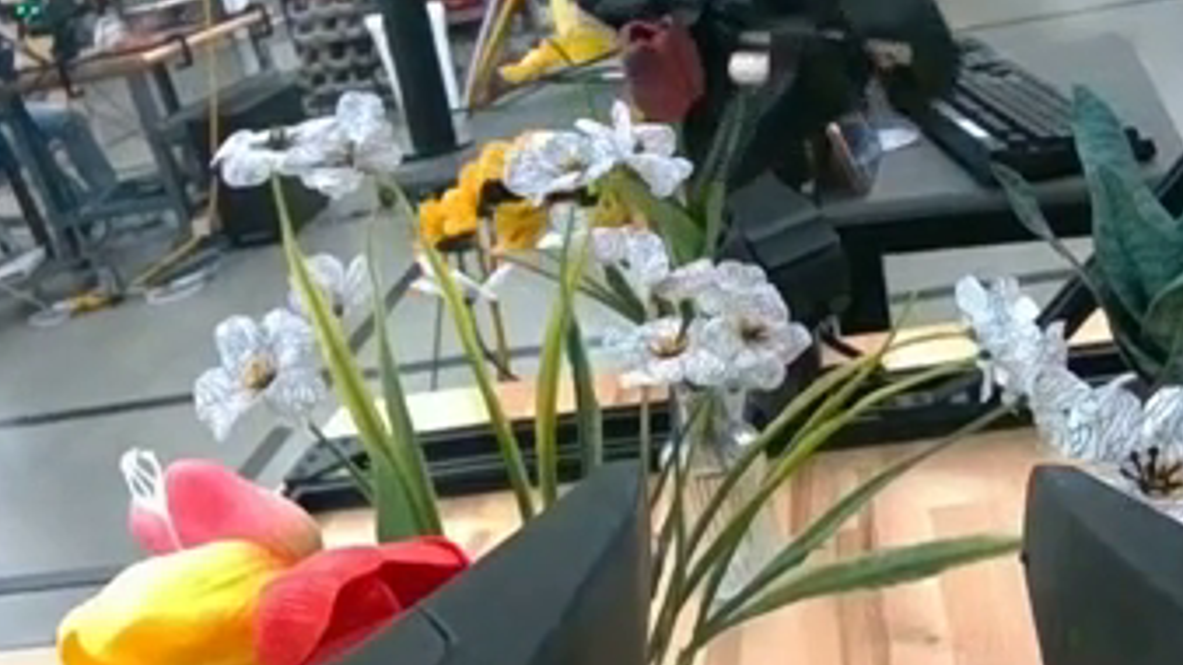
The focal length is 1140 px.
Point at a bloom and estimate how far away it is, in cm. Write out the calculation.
Position in the image: (274, 358)
Edge pixels: (242, 317), (265, 405)
Apparent size = √((265 - 242)² + (405 - 317)²) = 91 px
Real size ≈ 2.5 cm
Distance = focal length · real size / apparent size = 1140 · 2.5 / 91 = 31.3 cm
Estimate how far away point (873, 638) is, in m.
0.61
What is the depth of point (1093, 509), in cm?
9.4
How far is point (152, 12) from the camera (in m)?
4.09
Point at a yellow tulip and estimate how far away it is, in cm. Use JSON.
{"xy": [155, 642], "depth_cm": 19.1}
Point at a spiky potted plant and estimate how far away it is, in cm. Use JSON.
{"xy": [1174, 271], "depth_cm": 58.6}
